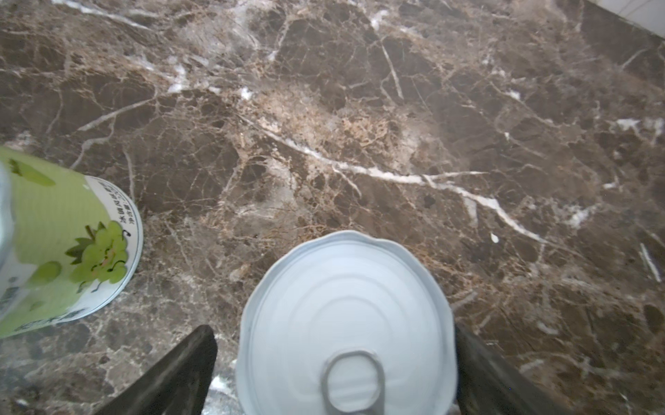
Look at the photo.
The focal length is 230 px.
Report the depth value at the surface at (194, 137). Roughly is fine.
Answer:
0.15 m
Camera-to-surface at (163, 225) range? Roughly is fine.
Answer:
0.14 m
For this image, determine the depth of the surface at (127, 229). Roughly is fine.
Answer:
0.12 m
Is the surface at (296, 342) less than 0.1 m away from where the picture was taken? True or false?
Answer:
true
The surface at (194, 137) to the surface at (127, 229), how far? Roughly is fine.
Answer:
0.06 m
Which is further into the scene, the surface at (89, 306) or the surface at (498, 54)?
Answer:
the surface at (498, 54)
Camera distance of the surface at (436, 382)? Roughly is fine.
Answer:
0.08 m
